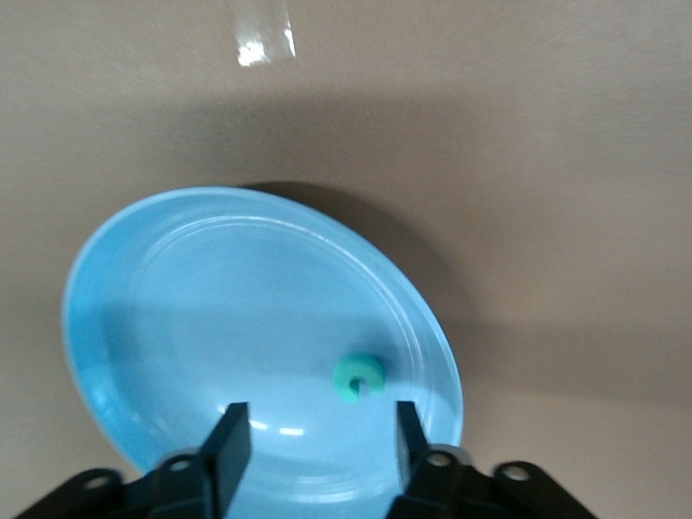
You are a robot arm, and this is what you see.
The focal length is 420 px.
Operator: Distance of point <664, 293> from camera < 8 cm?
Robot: No.
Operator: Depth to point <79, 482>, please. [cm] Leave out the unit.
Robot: 10.4
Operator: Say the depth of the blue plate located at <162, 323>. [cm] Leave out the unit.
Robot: 21.7
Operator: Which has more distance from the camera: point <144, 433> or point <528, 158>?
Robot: point <144, 433>
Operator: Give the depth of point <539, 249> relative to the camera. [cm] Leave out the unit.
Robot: 16.9
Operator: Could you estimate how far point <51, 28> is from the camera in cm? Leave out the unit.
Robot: 17.8
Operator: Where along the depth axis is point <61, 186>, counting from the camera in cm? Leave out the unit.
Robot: 20.8
